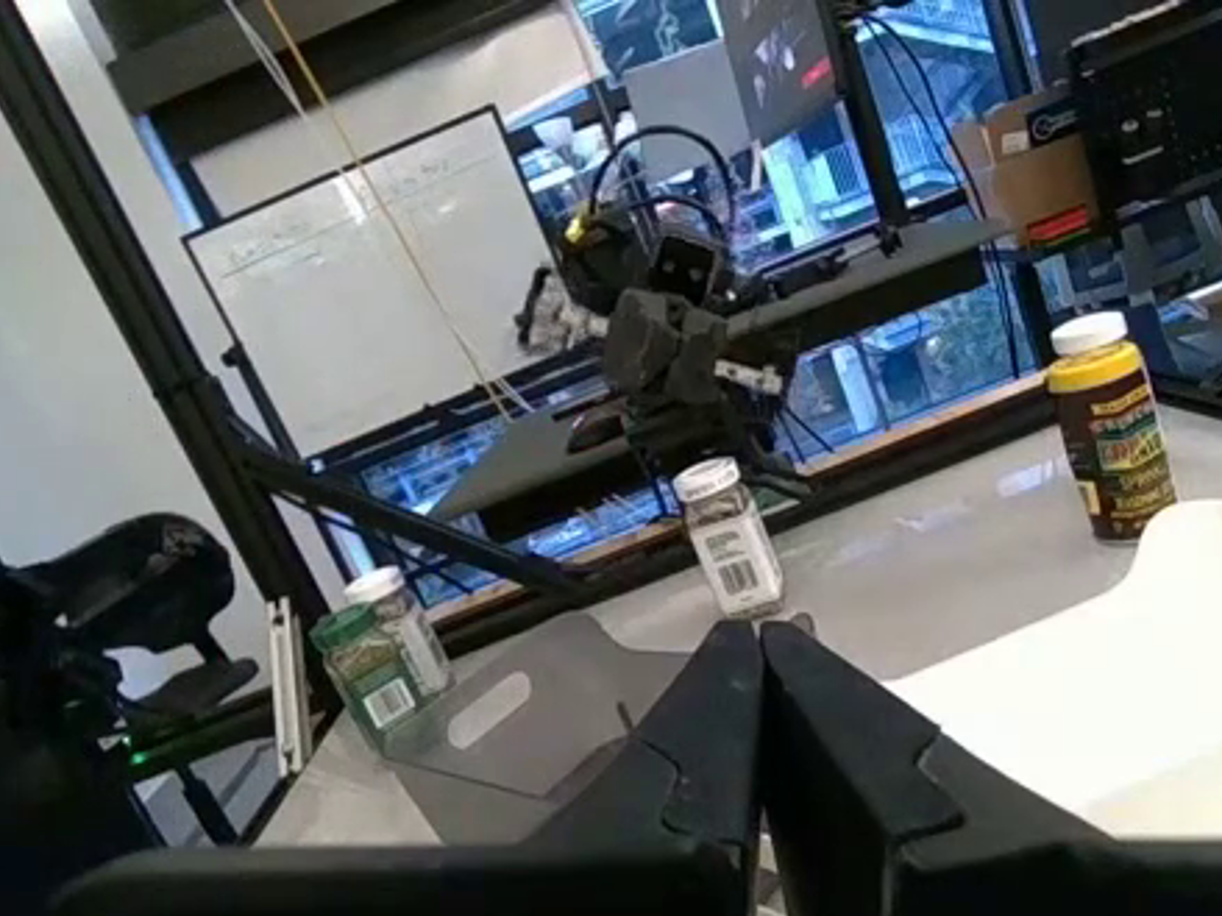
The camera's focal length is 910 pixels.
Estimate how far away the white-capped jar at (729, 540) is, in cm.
62.3
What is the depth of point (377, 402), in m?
3.15
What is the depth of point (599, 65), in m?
3.41
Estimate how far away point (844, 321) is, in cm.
104.8
